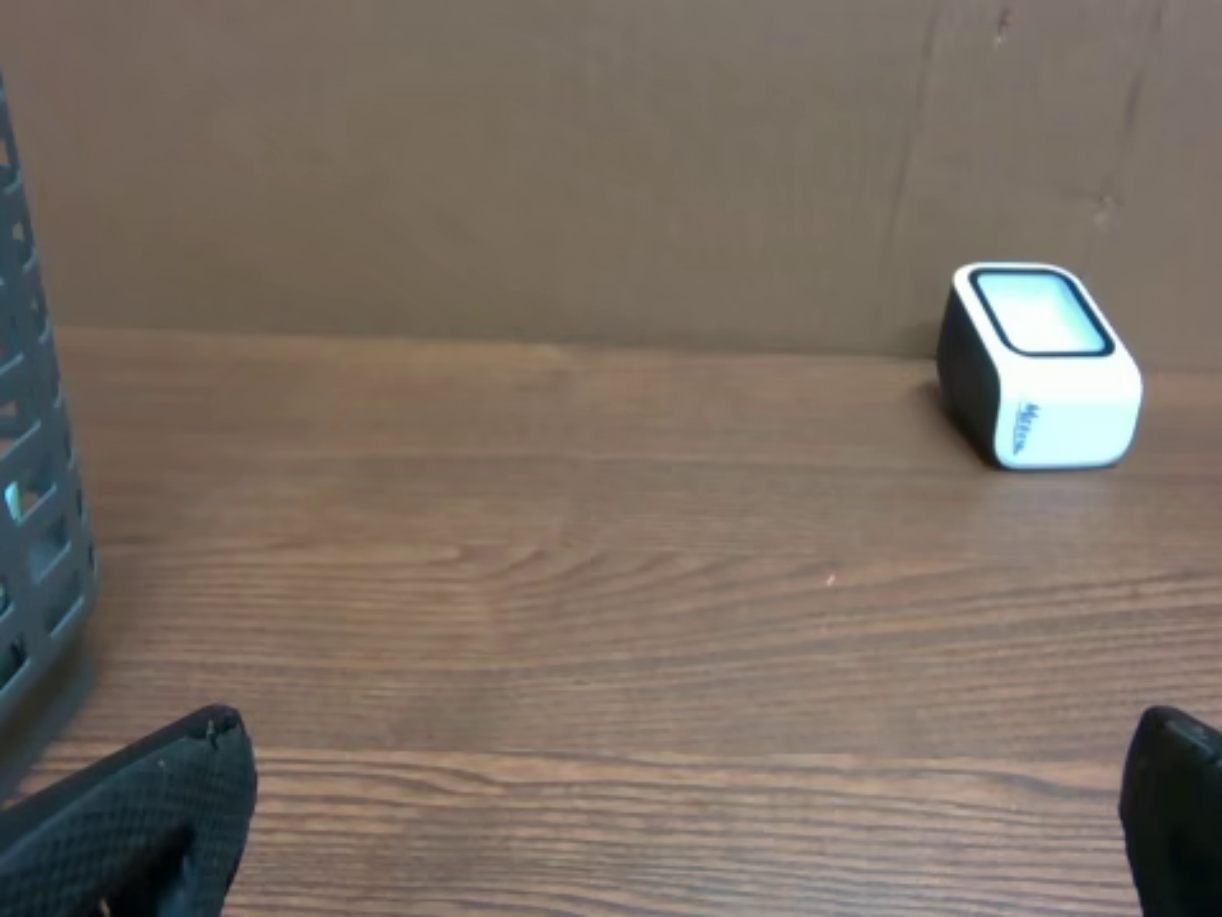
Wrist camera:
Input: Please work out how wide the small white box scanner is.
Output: approximately 11.4 cm
